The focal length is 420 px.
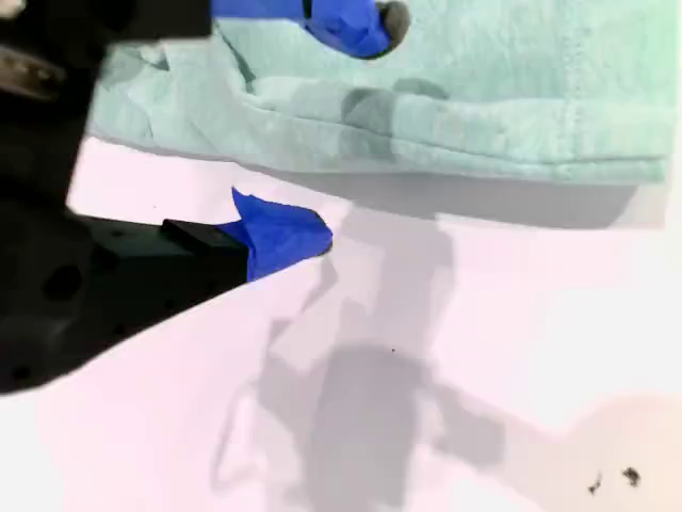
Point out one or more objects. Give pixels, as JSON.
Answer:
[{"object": "tshirt", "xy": [480, 74]}]

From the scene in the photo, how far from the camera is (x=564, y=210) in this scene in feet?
0.356
